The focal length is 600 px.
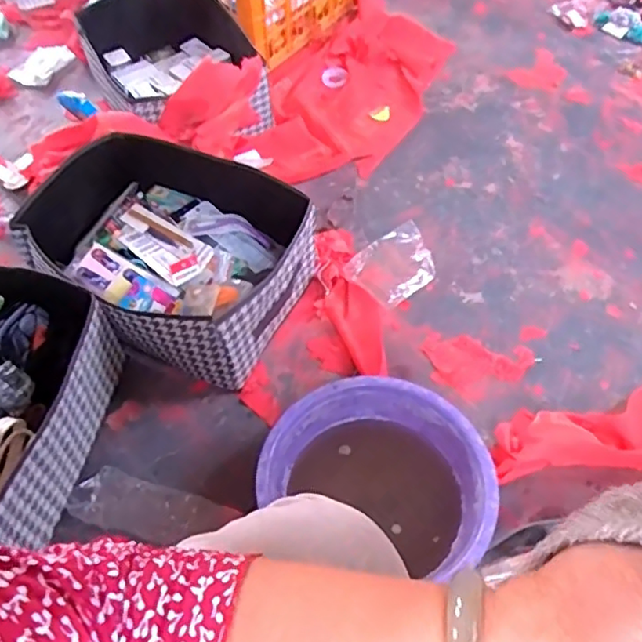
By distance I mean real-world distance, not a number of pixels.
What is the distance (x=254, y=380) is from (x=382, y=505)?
279 mm

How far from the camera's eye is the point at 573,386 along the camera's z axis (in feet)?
3.17

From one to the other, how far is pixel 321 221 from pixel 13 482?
2.307 ft

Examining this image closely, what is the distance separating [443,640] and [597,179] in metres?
1.24

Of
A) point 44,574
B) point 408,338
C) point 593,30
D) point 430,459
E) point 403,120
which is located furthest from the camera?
point 593,30

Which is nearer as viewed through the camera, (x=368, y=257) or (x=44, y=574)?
(x=44, y=574)

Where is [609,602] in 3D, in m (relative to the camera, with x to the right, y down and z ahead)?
(0.101, 0.099, 0.213)

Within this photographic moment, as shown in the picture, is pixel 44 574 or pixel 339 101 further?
pixel 339 101

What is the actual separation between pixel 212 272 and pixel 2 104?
2.949ft

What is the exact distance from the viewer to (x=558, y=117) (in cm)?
138.0

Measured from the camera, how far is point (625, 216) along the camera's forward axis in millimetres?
1200

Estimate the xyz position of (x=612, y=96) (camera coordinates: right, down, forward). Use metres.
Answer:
(0.680, -0.523, 1.404)

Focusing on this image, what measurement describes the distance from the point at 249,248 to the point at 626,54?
116.2 centimetres

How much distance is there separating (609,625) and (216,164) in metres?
0.93

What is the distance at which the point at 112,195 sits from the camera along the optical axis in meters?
1.08

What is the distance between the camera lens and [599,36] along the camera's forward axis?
1.59 metres

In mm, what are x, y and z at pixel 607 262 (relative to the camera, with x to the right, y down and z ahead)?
(528, -107, 1115)

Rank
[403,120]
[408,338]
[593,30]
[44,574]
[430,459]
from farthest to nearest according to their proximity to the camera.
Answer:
[593,30], [403,120], [408,338], [430,459], [44,574]

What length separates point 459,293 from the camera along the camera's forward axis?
107.6 cm

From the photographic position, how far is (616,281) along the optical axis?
1086mm

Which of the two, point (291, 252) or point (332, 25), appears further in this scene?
point (332, 25)

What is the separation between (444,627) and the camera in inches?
9.36

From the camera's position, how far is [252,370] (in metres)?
0.96
